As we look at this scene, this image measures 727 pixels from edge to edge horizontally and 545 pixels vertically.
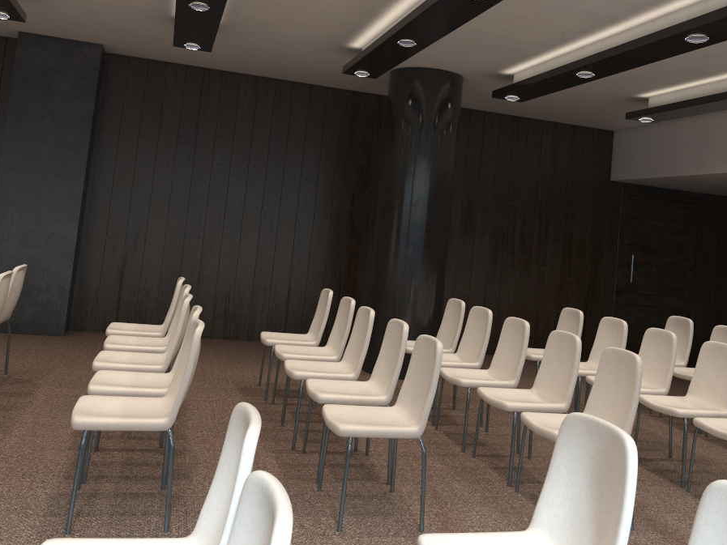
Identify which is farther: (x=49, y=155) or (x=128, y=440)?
(x=49, y=155)

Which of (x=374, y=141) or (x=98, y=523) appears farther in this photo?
(x=374, y=141)

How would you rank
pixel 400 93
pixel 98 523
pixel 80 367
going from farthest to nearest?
1. pixel 400 93
2. pixel 80 367
3. pixel 98 523

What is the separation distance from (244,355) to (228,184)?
204 cm

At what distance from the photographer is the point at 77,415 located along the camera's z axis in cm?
330

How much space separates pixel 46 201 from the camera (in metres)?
7.44

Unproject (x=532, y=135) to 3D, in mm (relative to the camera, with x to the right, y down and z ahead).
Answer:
(2269, -1825, 9363)

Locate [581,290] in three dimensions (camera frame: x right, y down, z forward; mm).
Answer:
(2944, 229, 9734)

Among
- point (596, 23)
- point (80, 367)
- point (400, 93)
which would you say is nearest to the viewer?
point (596, 23)

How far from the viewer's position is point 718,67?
6.04 m

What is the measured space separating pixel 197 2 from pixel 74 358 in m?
3.56

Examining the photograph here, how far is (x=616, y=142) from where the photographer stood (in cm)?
963

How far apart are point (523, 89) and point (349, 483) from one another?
4119 millimetres

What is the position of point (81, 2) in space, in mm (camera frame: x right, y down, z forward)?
(-2464, -2340, 5927)

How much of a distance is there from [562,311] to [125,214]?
4.86 m

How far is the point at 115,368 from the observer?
4378mm

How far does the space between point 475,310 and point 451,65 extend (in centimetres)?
250

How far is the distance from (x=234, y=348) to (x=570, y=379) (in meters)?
4.32

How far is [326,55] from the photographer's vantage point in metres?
6.97

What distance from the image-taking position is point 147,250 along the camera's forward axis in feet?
26.7

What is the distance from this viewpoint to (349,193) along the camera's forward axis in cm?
874

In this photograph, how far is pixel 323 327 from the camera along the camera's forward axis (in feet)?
19.6
